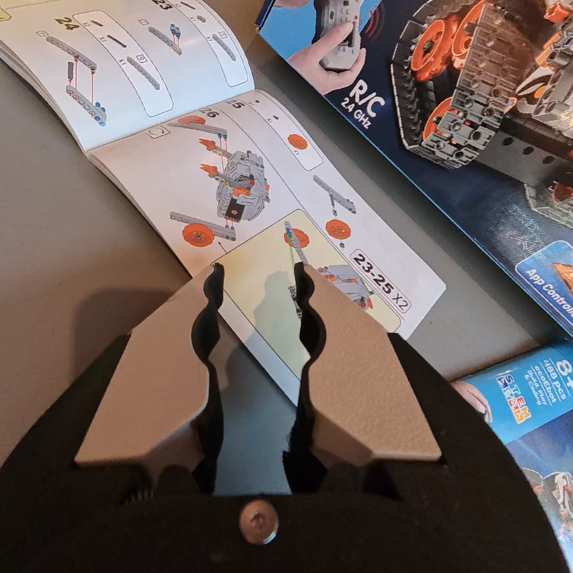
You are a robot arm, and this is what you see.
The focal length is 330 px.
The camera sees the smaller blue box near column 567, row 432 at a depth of 19.7 centimeters.
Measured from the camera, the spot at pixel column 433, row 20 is 17.9 centimeters away.
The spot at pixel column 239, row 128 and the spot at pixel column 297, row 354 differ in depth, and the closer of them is the spot at pixel column 297, row 354.
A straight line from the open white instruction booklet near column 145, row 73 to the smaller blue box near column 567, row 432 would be 31.2 centimeters long.
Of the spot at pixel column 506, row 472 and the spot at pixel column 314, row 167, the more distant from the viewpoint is the spot at pixel column 314, row 167.
